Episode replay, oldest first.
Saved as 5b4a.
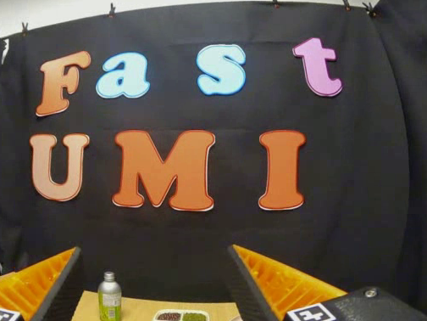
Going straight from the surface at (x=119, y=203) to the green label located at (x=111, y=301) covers 45 centimeters.
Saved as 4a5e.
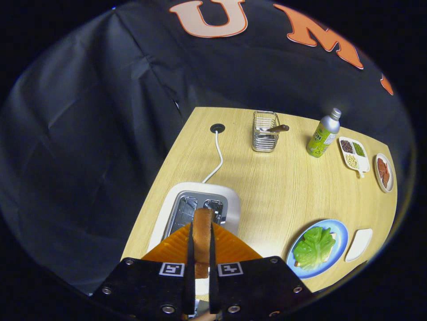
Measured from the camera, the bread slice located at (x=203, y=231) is 11 centimeters away.
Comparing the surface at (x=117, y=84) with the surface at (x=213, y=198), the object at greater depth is the surface at (x=117, y=84).
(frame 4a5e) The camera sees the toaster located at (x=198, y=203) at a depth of 22 centimeters.
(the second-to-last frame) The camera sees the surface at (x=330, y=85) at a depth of 103 centimeters.
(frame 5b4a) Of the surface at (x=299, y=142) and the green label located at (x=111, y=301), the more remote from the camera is the surface at (x=299, y=142).
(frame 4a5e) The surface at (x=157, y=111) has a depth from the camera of 78 centimeters.
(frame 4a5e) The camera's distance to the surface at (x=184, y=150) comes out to 51 centimeters.
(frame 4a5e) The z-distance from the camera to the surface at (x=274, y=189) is 37 centimeters.
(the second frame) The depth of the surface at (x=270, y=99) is 61 centimeters.
